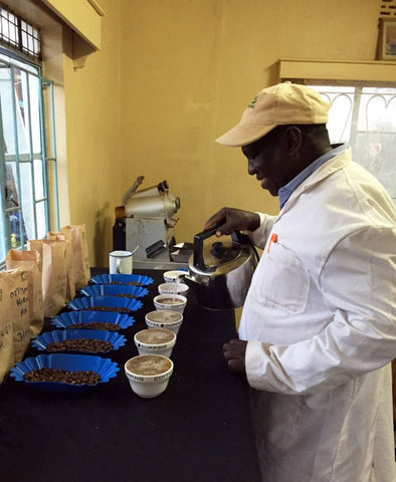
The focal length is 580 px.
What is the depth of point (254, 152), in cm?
124.6
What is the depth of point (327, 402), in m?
1.218
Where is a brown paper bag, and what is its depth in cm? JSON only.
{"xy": [33, 283], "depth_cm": 134.5}
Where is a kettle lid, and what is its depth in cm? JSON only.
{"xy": [217, 252], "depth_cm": 154.1}
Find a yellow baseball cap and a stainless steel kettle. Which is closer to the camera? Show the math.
Yellow baseball cap: at (276, 112), depth ≈ 118.8 cm
Stainless steel kettle: at (221, 269), depth ≈ 147.2 cm
Comparison: 118.8 < 147.2
Closer to the camera: yellow baseball cap
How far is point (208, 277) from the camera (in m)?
1.476
